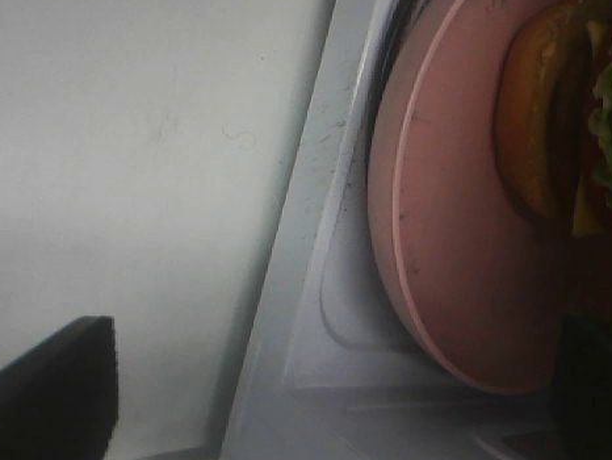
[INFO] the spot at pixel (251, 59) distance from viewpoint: 263 mm
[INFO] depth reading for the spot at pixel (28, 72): 218 mm
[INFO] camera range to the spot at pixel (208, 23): 250 mm
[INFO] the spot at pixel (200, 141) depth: 256 mm
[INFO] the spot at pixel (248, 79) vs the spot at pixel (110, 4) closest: the spot at pixel (110, 4)
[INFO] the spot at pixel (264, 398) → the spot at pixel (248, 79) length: 123 mm
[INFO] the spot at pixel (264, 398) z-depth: 231 mm
